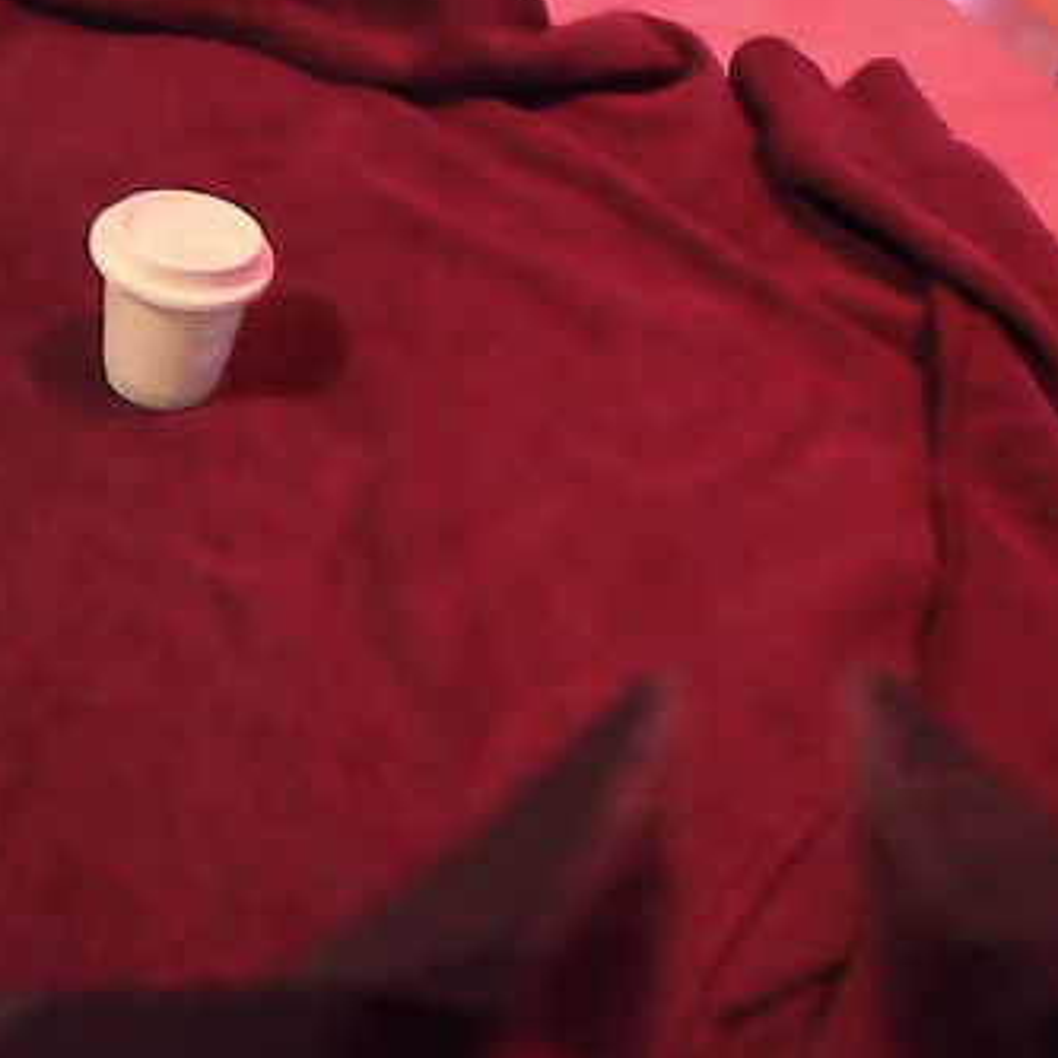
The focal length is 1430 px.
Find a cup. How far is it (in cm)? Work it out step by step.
Pixel: (179, 255)
Edge pixels: (173, 190), (198, 401)
Size in pixels = sqrt((198 - 173)**2 + (401 - 190)**2) = 212 px
Actual size ~ 4.7 cm
Depth = focal length * actual size / size in pixels = 1430 * 4.7 / 212 = 31.7 cm
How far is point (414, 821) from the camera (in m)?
0.264
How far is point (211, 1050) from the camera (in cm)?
5.5
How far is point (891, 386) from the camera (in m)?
0.426
